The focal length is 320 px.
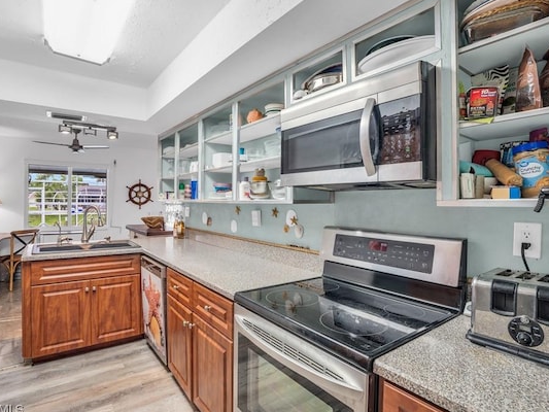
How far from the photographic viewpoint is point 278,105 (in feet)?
6.44

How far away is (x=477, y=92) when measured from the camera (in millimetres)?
1061

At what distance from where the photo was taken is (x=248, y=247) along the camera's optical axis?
2.51 metres

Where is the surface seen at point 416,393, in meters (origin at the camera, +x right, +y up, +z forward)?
(0.34, -0.45, 0.77)

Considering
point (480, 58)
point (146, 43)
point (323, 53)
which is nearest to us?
point (480, 58)

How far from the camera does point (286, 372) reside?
1168 mm

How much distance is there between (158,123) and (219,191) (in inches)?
50.8

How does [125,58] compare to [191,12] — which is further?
[125,58]

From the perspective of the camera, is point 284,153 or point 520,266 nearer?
point 520,266

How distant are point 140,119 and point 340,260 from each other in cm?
265

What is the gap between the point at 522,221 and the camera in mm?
1113

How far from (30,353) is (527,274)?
3.12m

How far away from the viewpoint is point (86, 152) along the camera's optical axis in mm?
6086

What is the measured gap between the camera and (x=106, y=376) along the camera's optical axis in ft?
7.58

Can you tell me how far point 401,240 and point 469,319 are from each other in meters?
0.40

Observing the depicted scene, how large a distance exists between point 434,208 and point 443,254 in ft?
0.71

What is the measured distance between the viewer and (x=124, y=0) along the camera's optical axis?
1762 mm

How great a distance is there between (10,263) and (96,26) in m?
4.15

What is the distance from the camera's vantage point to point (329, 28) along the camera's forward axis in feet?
4.71

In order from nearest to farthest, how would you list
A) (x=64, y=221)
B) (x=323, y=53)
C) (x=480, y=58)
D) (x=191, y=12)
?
(x=480, y=58)
(x=323, y=53)
(x=191, y=12)
(x=64, y=221)

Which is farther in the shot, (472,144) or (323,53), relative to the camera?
(323,53)

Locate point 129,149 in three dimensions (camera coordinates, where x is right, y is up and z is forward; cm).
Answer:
(-289, 112, 647)

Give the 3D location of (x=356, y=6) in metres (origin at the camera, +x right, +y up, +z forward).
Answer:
(0.33, 0.80, 1.28)
